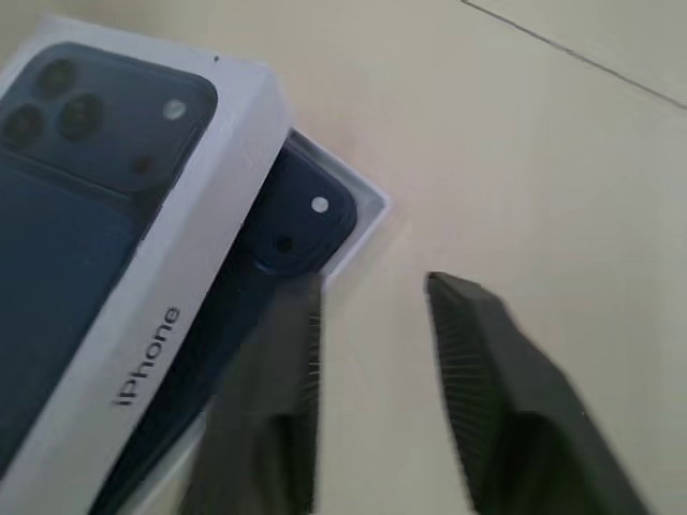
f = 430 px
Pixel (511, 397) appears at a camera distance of 6.0 cm.
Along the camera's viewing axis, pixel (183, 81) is 12.5 cm out.
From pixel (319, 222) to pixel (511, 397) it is 10.4 cm.
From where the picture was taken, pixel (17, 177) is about 12.1 cm away.
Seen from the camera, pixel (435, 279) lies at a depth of 9.5 cm.
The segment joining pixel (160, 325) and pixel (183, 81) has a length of 7.2 cm.
